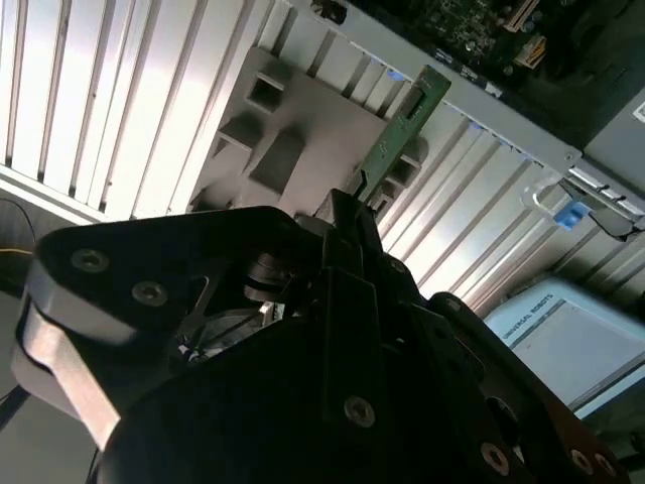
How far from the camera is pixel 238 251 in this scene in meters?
0.101

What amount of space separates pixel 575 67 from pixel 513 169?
13.7 centimetres

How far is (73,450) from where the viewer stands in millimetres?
1491

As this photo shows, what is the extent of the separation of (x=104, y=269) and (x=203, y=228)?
1.08 inches

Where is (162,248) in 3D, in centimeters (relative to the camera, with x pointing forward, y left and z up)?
(8.7, 3.4, -0.2)

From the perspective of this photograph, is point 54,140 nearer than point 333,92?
No

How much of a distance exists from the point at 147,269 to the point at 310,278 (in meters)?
0.050

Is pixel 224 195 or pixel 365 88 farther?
pixel 224 195

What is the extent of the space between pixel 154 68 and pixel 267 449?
0.433 meters

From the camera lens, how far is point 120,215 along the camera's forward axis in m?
0.507

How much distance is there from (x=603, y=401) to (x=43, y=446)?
174.6 centimetres

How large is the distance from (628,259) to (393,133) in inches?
17.42

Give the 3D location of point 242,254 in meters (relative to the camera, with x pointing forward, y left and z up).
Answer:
(0.103, 0.020, -0.004)

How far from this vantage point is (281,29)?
14.74 inches

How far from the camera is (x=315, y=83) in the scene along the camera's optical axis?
1.284ft

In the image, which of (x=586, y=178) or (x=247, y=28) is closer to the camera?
(x=586, y=178)

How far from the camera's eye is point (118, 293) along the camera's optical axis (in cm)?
7.2

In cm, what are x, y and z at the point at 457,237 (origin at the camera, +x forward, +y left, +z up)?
(46.8, -15.9, 0.2)

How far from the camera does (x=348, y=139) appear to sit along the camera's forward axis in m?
0.417

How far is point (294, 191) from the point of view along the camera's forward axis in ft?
1.487

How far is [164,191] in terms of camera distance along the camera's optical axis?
0.482 meters

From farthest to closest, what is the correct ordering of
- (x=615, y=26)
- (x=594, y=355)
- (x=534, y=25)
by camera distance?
(x=594, y=355) > (x=534, y=25) > (x=615, y=26)

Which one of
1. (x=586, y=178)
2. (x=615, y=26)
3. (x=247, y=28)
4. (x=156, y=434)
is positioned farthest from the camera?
(x=247, y=28)
